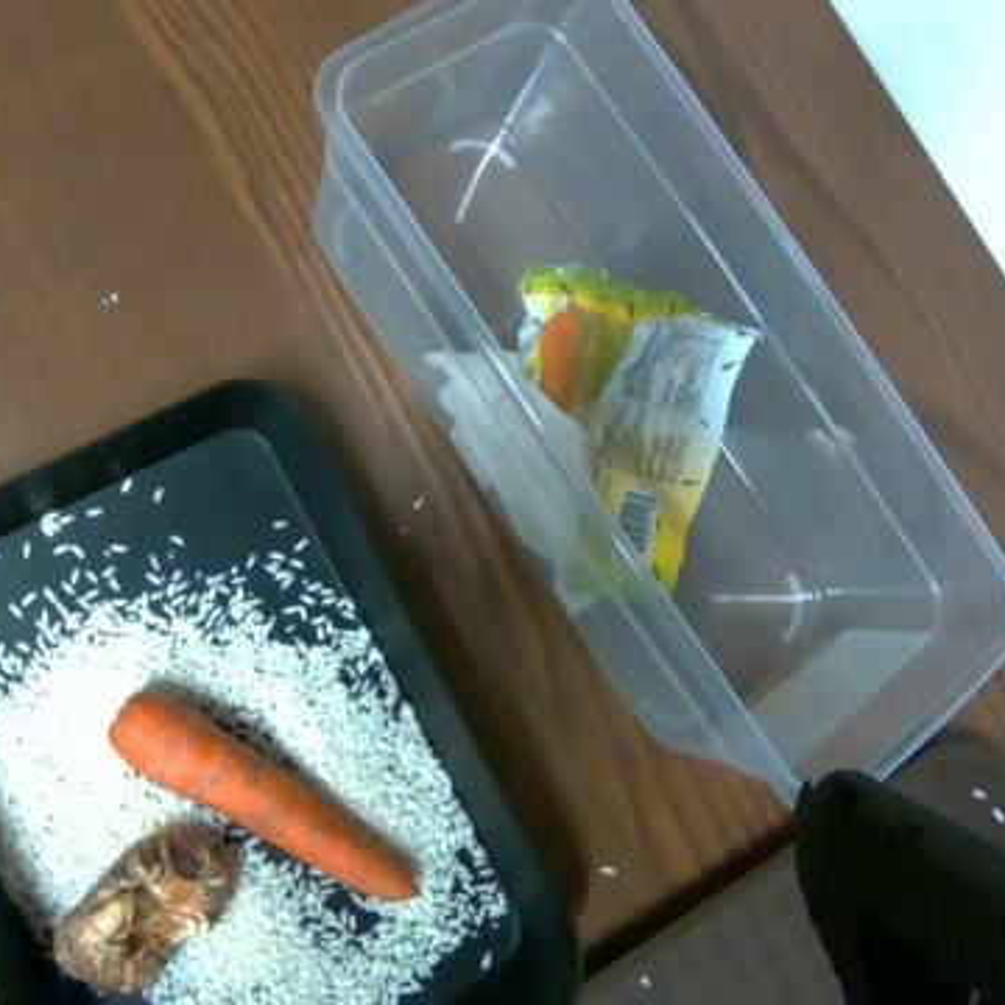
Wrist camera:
Actual length of the carrot at column 171, row 741, please. Measure in inches. Round it. Answer: 5 inches
Edge to edge, how wide is the carrot at column 171, row 741? Measure in inches. Round it. Answer: 1 inch
What is the depth value of the carrot at column 171, row 741? Measure in inches. Round it. Answer: 13 inches
